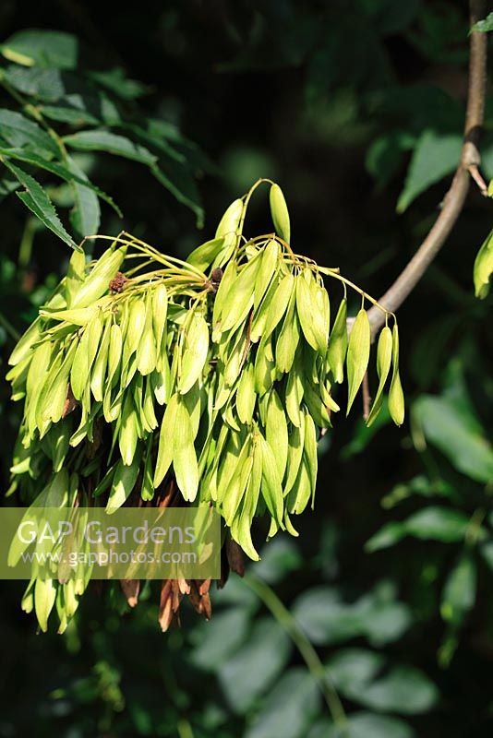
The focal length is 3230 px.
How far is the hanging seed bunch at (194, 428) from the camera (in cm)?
123.4
